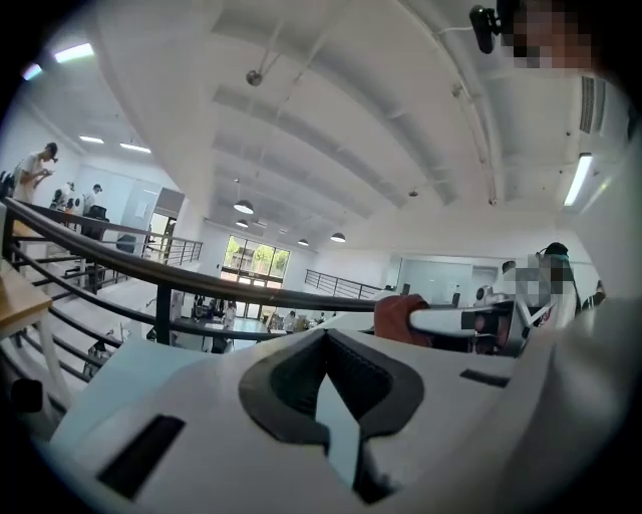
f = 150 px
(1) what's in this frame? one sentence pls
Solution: A fisheye wrist-camera view of a large white indoor space with a curved dark railing, people in the background, and the gripper in the foreground.
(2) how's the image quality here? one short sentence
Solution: It's bright enough but a bit soft, with strong fisheye distortion and dark corners.
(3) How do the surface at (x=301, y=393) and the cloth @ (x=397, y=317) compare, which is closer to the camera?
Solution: Should be the surface at (x=301, y=393).
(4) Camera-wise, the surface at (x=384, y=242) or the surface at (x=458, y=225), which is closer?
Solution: I'd say the surface at (x=458, y=225).
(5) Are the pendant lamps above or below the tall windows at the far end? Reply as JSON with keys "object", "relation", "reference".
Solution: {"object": "pendant lamps", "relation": "above", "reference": "tall windows"}
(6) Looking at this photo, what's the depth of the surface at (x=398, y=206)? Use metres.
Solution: About 4.58 m from the camera.
